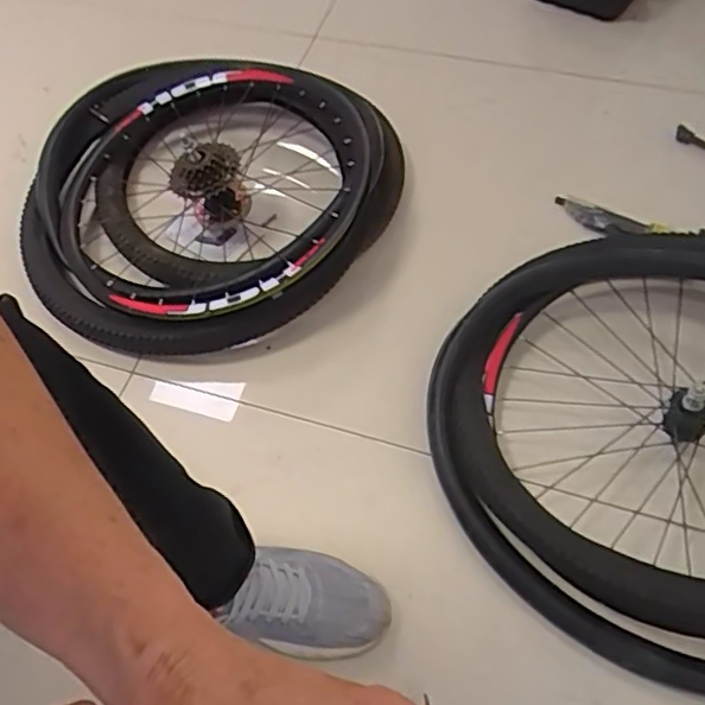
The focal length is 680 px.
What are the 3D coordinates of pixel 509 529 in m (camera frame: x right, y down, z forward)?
(0.169, 0.191, 0.747)

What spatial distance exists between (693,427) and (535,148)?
58.2 cm

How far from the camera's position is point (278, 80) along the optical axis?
3.534 feet

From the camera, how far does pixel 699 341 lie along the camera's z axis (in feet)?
3.066

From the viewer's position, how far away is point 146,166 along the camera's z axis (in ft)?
3.490

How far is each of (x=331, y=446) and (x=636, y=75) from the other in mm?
857

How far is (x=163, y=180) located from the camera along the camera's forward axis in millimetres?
1027

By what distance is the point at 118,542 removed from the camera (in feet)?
0.792

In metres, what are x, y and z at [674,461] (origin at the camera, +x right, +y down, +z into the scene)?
(0.361, 0.122, 0.789)

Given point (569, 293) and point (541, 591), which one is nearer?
point (541, 591)

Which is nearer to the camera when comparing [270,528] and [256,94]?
[270,528]

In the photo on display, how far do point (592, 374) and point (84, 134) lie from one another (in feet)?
2.902

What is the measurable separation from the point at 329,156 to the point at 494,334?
0.405m

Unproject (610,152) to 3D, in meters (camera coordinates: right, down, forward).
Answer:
(0.410, -0.320, 1.101)

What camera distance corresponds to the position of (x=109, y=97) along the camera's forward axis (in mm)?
1119

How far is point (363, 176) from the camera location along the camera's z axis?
0.951 m

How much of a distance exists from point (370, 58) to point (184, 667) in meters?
1.335

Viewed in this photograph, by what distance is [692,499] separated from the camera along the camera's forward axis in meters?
0.790

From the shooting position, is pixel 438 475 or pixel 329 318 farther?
pixel 329 318

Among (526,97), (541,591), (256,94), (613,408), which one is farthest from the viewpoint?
(526,97)

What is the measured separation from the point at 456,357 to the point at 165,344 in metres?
0.384

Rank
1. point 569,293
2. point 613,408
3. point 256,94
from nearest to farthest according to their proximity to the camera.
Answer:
1. point 613,408
2. point 569,293
3. point 256,94

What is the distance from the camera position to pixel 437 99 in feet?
4.078
